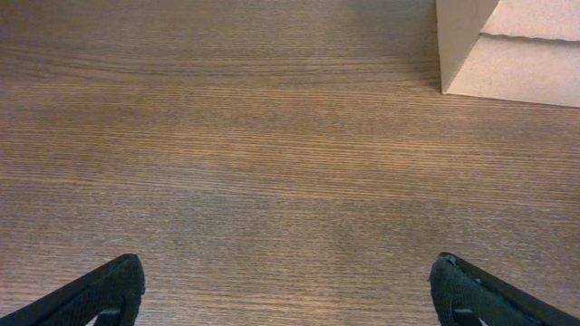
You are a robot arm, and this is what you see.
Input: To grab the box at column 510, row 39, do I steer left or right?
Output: right
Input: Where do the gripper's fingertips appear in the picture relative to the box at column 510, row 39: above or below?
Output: below
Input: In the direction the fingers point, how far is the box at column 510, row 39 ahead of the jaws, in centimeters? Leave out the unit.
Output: 12.7
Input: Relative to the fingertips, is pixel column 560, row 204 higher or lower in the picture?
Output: higher
